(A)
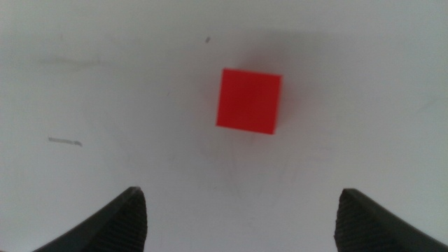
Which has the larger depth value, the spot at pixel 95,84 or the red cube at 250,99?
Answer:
spot at pixel 95,84
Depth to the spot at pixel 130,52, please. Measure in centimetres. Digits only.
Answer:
31.9
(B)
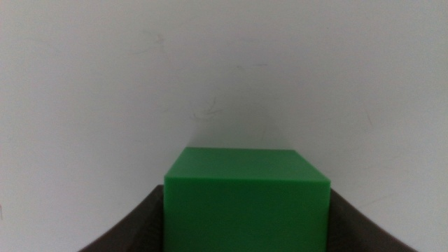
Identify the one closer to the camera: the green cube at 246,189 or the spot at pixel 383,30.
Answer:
green cube at 246,189
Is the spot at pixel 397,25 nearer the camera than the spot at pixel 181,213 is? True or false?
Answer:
False.
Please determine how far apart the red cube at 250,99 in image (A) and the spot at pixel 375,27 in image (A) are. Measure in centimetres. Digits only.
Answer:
13.9
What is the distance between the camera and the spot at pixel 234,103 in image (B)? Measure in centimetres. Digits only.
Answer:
14.0
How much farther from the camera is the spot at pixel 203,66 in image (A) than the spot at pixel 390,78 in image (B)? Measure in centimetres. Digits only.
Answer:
16.9
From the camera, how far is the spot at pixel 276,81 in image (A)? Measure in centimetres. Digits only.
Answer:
24.5
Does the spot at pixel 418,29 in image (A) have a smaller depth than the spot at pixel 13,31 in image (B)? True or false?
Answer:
False.
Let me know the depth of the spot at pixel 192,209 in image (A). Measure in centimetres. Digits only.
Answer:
32.0
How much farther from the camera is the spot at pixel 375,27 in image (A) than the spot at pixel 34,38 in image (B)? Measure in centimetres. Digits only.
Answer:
14.7
